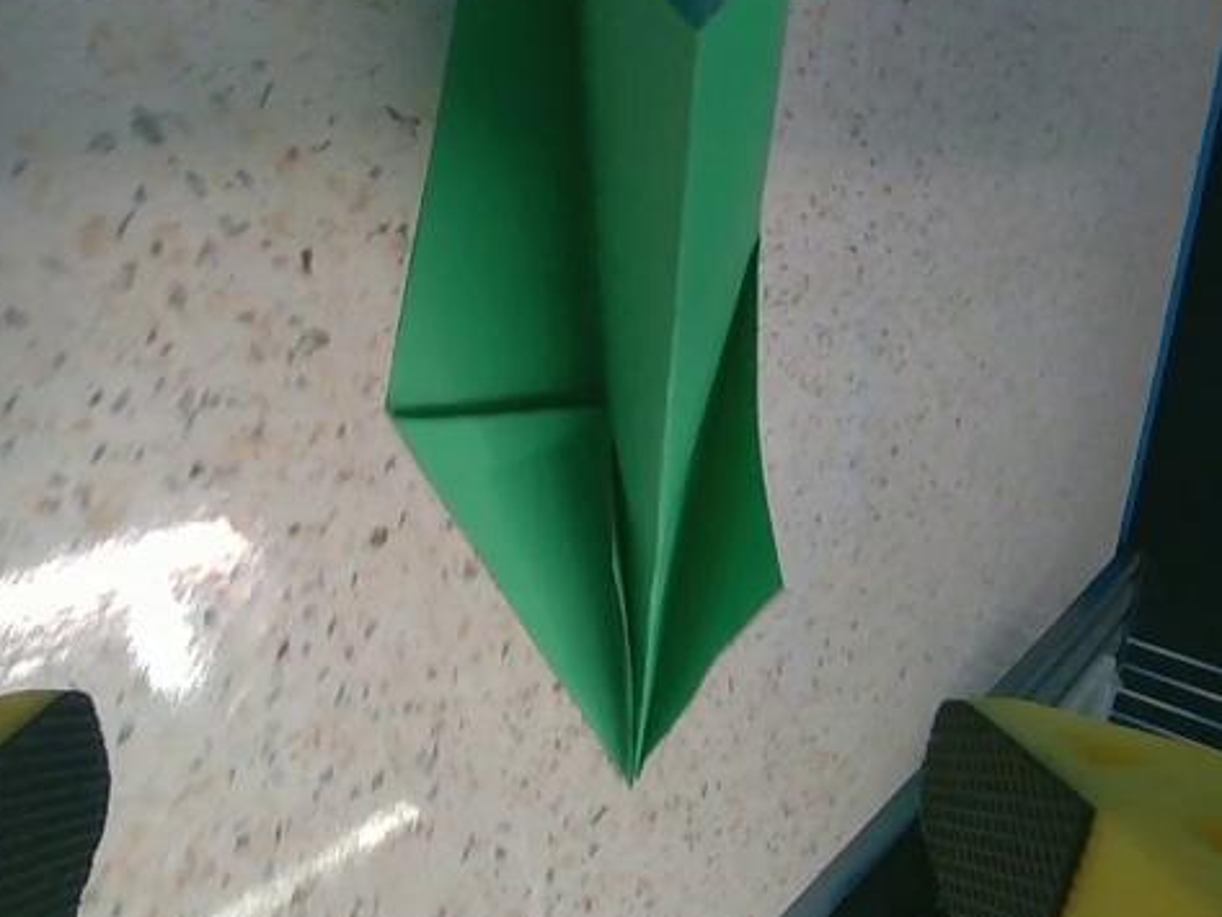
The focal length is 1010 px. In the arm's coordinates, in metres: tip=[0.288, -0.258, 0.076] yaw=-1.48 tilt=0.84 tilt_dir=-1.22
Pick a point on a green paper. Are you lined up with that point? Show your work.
Green paper: pixel (577, 350)
Going straight down, the gripper lands at: (163, 538)
Gap right in the picture ≈ 0.082 m
Gap up in the picture ≈ 0.012 m
Picture right, in the arm's axes = (cos(yaw), sin(yaw)) = (cos(-1.48), sin(-1.48)) = (0.091, -0.996)
Picture up, in the arm's axes = (-sin(yaw), cos(yaw)) = (0.996, 0.091)
Move = gap right × picture right + gap up × picture up = 0.082 × (0.091, -0.996) + 0.012 × (0.996, 0.091) = (0.019, -0.081) m
New position = tip + move = (0.288, -0.258) + (0.019, -0.081) = (0.307, -0.339) m
Length of the move = √(0.019² + (-0.081)²) = 0.083 m
Lined up (within 0.02 m)? 0.083 ≥ 0.02, so no
